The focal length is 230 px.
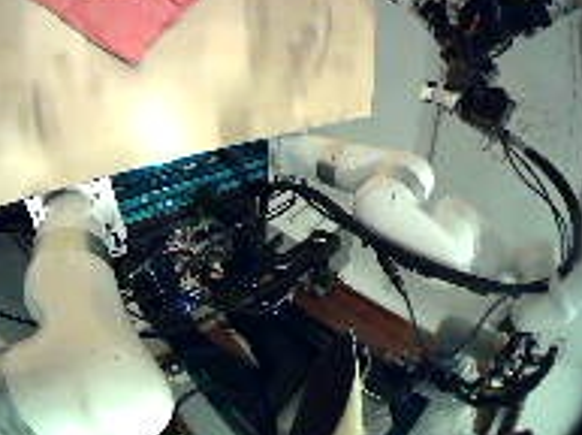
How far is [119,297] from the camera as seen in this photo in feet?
0.567

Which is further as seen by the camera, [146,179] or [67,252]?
[146,179]

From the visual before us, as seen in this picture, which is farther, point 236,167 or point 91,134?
point 236,167

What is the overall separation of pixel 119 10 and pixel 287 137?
395 mm

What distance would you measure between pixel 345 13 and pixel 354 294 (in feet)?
5.178

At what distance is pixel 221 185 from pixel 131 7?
1.148 feet

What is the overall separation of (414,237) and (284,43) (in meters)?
0.389

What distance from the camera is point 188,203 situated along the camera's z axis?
0.409 metres

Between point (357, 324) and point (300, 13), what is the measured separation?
160.4cm

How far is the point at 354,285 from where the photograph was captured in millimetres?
1623

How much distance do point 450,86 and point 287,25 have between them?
306mm

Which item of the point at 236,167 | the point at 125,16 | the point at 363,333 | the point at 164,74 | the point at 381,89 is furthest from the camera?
the point at 363,333

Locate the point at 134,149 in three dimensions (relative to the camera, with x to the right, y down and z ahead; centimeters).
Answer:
(-21.0, -8.1, 25.3)

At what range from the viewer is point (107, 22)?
138 mm

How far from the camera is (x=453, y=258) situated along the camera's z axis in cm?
26.3

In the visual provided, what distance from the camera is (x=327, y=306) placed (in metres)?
1.553

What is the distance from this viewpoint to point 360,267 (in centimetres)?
166.5

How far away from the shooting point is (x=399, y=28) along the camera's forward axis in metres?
0.784

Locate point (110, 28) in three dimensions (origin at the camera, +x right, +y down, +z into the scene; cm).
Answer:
(-20.4, -19.9, 14.5)

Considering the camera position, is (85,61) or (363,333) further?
(363,333)

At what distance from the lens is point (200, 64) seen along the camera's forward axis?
259mm

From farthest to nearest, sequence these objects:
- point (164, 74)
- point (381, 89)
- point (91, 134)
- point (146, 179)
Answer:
1. point (381, 89)
2. point (146, 179)
3. point (164, 74)
4. point (91, 134)

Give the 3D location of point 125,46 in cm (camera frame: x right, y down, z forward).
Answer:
(-19.3, -18.6, 17.0)
